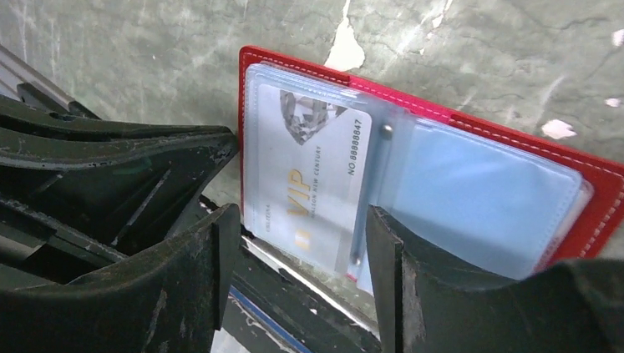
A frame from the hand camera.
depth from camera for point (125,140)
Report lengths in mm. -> 162 millimeters.
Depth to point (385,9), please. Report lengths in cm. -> 12.8 centimeters, roughly.
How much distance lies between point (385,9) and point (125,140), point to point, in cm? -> approx 12.3 centimeters
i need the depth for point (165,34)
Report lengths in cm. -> Roughly 20.7 centimeters.
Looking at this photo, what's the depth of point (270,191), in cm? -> 18.5 centimeters or so.
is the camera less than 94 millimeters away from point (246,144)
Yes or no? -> No
